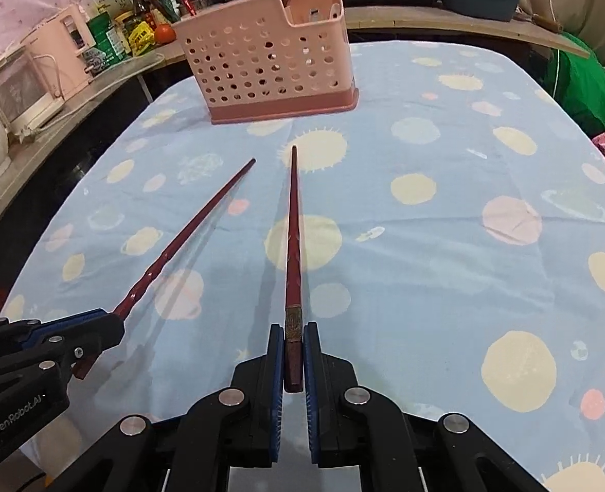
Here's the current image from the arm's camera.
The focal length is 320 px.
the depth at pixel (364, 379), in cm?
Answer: 15
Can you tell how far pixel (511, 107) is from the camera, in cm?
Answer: 29
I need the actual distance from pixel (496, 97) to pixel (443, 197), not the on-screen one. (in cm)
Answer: 21
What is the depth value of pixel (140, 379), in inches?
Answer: 7
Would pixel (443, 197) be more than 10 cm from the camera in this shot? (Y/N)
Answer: Y
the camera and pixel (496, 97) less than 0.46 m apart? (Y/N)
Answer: Y
